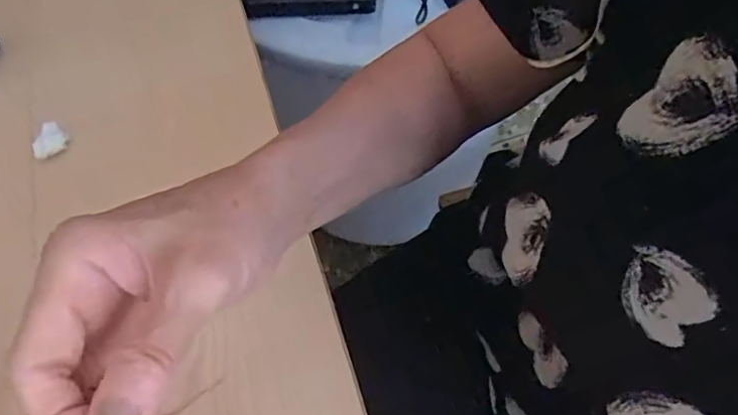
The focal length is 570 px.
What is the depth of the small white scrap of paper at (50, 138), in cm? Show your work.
Endpoints: (46, 121), (46, 159)
True size ≈ 3.0 cm
Apparent size = 159 − 121 = 38 px
Distance = focal length × true size / apparent size = 570 × 3.0 / 38 = 45.0 cm
